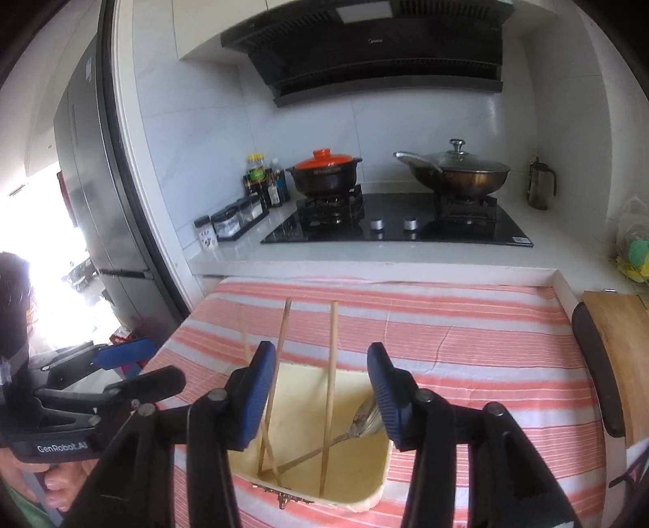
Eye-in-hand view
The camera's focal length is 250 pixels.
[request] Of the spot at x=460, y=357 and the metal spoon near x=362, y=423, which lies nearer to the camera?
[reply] The metal spoon near x=362, y=423
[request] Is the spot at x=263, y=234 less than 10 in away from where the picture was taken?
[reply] No
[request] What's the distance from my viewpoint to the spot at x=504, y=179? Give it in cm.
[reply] Roughly 50.9 cm
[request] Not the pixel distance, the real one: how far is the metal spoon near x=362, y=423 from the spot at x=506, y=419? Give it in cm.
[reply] Roughly 18.8 cm
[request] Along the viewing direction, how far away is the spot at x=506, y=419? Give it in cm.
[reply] Roughly 5.7 cm
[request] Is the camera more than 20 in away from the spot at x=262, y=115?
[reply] Yes
